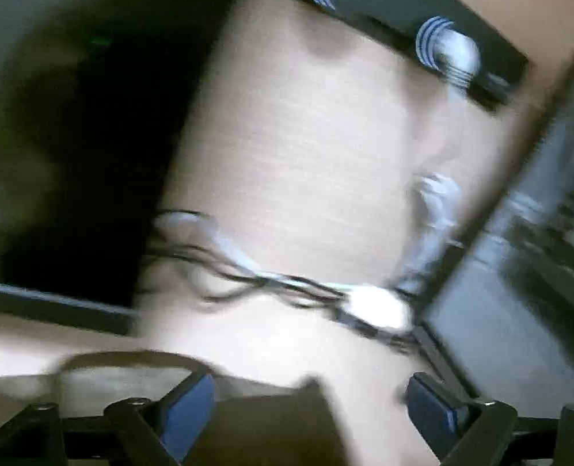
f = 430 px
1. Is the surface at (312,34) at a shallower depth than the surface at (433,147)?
yes
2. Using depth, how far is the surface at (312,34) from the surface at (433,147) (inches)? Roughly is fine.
7 in
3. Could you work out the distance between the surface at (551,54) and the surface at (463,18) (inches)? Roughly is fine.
6 in
